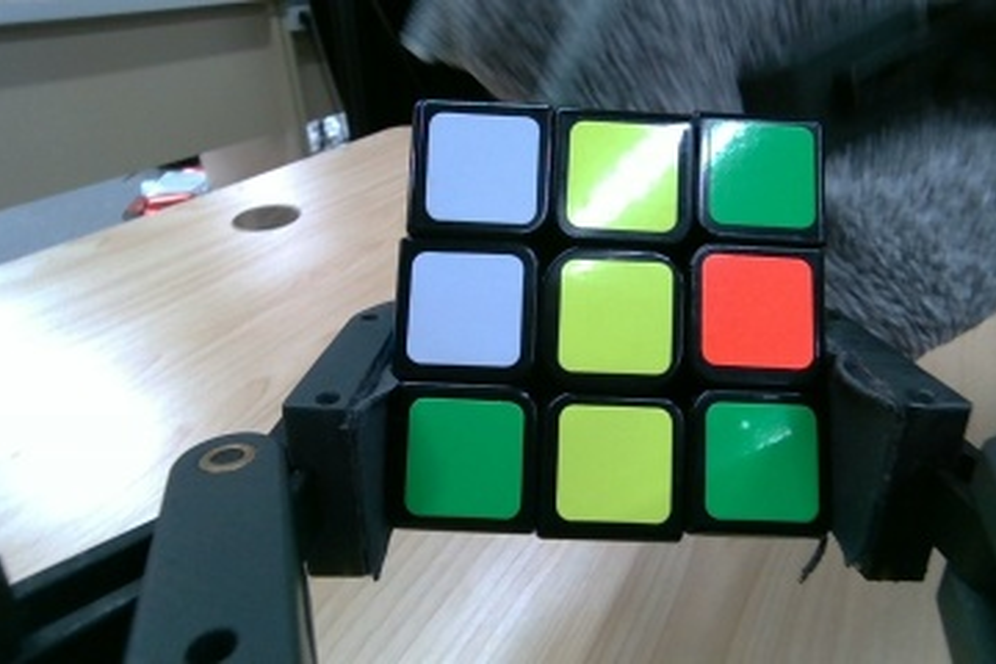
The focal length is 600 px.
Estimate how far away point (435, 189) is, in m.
0.085
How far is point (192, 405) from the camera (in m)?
0.277
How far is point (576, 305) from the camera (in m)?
0.085
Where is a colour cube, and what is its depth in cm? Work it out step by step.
Pixel: (610, 344)
Edges: (395, 314), (821, 332)
Size in pixels = √((821 − 395)² + (332 − 314)²) = 426 px
Real size ≈ 6.0 cm
Depth = focal length × real size ÷ size in pixels = 600 × 6.0 ÷ 426 = 8.5 cm
